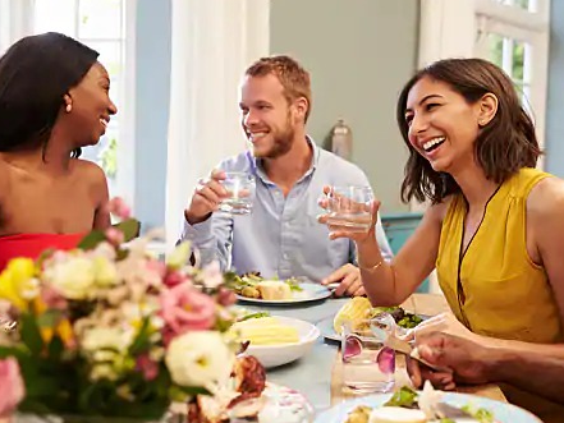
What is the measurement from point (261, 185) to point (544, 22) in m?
3.97

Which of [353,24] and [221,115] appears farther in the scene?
[353,24]

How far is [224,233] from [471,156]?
1033 millimetres

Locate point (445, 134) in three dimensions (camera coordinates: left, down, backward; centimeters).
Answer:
(-36, -17, -169)

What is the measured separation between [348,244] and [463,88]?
966 mm

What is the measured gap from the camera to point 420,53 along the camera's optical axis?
166 inches

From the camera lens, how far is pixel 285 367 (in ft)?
4.43

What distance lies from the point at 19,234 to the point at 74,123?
0.30m

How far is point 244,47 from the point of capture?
10.3 ft

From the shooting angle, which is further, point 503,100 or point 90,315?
point 503,100

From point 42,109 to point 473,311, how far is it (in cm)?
108

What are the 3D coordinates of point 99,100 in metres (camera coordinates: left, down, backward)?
(0.45, -0.27, -1.90)

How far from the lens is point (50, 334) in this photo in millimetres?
626

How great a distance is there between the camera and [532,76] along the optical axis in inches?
226

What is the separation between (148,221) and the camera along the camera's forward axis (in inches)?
131

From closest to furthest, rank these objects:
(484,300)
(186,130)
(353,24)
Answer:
(484,300), (186,130), (353,24)

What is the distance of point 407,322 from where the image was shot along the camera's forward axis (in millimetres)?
1523

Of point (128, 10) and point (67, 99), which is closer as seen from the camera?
point (67, 99)

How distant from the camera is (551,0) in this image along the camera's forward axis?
5817 mm

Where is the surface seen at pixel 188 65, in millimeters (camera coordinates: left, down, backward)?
(363, -567, -3014)

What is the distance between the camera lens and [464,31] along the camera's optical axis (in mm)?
4335

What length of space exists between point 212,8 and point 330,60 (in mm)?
902

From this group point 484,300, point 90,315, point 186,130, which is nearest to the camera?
point 90,315
